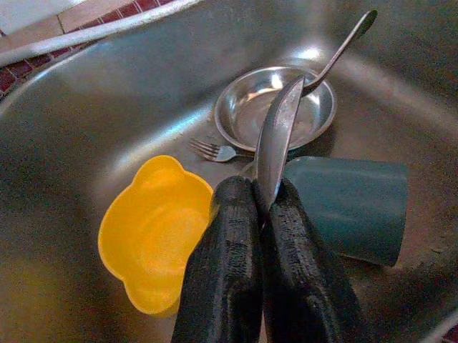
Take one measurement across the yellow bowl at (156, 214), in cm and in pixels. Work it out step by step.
Real span ≈ 12.3 cm
Edge pixels: (128, 296), (176, 160)
Span in the image = √((176 - 128)² + (296 - 160)²) = 144 px
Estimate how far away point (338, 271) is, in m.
0.062
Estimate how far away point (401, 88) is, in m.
0.320
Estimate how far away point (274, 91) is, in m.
0.373
